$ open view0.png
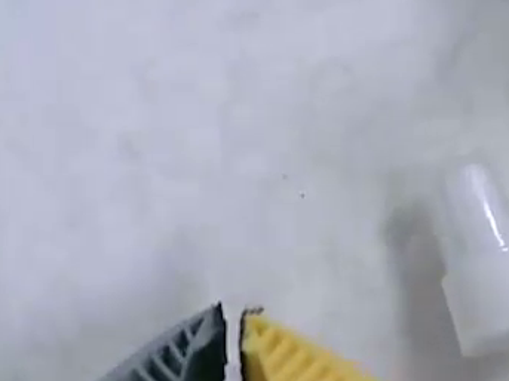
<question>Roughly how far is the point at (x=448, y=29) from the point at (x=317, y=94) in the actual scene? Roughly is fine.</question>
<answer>They're about 42 millimeters apart.</answer>
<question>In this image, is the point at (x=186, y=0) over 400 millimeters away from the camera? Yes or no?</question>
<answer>no</answer>
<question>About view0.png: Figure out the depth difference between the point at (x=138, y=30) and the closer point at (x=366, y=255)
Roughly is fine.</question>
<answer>By about 33 millimeters.</answer>
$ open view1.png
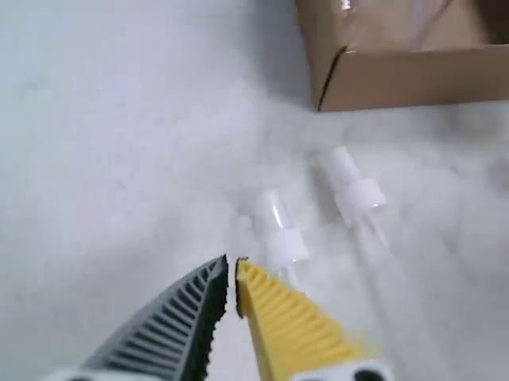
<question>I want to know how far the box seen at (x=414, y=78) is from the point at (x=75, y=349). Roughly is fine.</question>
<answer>Around 226 millimeters.</answer>
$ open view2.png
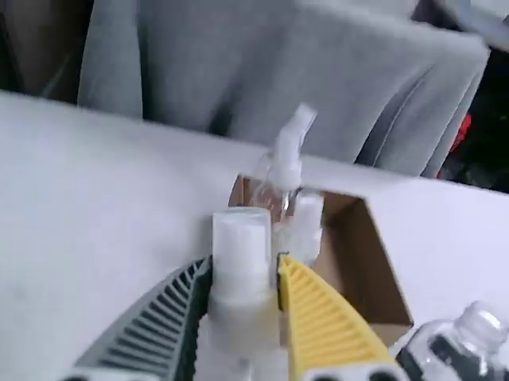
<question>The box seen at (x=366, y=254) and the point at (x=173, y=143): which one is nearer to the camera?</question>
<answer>The box seen at (x=366, y=254), by the look of it.</answer>
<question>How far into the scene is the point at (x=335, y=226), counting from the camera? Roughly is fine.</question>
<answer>About 417 millimeters from the camera.</answer>
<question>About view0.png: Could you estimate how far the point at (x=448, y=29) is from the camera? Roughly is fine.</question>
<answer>About 188 millimeters.</answer>
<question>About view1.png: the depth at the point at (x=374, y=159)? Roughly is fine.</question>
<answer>Around 208 millimeters.</answer>
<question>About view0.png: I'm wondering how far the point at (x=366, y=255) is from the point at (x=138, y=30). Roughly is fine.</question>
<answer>Straight line: 93 millimeters.</answer>
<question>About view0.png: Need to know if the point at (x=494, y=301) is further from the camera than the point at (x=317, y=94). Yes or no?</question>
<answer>no</answer>
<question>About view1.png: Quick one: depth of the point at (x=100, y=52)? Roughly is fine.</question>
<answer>Somewhere near 227 millimeters.</answer>
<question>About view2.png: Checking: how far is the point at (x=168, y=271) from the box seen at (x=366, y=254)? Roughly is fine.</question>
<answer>The distance is about 197 millimeters.</answer>
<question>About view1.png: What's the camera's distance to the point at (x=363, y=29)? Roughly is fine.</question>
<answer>Estimated at 240 millimeters.</answer>
